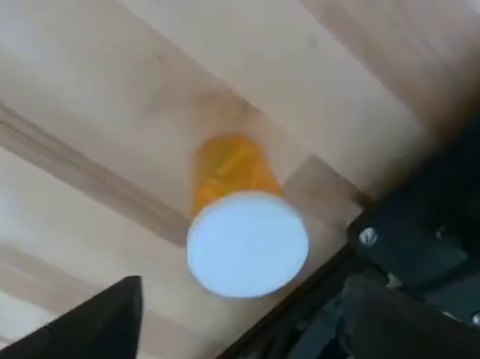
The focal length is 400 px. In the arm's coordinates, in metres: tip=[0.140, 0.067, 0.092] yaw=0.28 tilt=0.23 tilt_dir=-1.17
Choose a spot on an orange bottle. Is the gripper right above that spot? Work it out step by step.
Orange bottle: at (239, 213)
Spot straight below the gripper: (234, 211)
Gap right in the picture ≈ 0.002 m
Gap up in the picture ≈ -0.001 m
Picture right, in the arm's axes = (cos(yaw), sin(yaw)) = (cos(0.28), sin(0.28)) = (0.961, 0.276)
Picture up, in the arm's axes = (-sin(yaw), cos(yaw)) = (-0.276, 0.961)
Move = gap right × picture right + gap up × picture up = 0.002 × (0.961, 0.276) + (-0.001) × (-0.276, 0.961) = (0.002, 0.000) m
Target = tip + move = (0.140, 0.067) + (0.002, 0.000) = (0.142, 0.067) m
Distance to move = √(0.002² + 0.000²) = 0.002 m
Lined up (within 0.02 m)? 0.002 < 0.02, so yes
